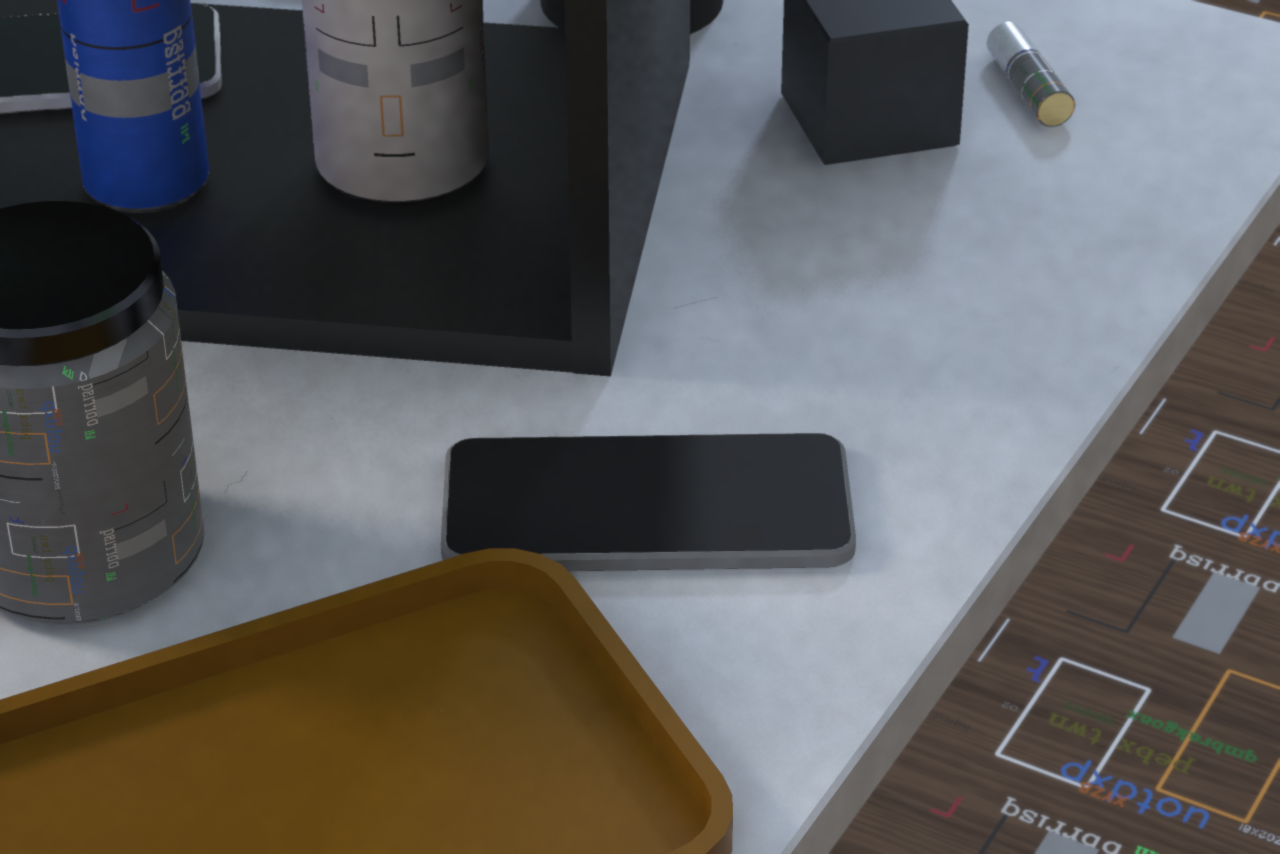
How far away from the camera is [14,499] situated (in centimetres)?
98.5

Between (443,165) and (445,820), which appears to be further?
(443,165)

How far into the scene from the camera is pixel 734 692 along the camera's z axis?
995mm

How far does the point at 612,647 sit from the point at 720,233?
28.5 centimetres

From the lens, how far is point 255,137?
4.125 ft

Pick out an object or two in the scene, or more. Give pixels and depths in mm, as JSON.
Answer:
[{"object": "phone", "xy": [653, 500], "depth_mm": 1066}]

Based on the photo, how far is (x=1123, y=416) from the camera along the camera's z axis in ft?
3.75

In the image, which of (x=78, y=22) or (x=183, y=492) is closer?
(x=183, y=492)

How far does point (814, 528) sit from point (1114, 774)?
4.130 ft

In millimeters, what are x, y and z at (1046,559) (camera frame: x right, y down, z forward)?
(346, 113, 2460)

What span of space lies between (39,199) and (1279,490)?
155.4cm

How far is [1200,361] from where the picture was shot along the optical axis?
2687 mm

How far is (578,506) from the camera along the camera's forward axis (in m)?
1.06

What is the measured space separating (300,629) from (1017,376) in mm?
313

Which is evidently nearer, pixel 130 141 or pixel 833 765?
pixel 833 765

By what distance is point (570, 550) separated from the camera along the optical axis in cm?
104.4

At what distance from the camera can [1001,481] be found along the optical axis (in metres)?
1.09

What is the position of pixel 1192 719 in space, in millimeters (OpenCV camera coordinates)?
(439, 233, 2301)
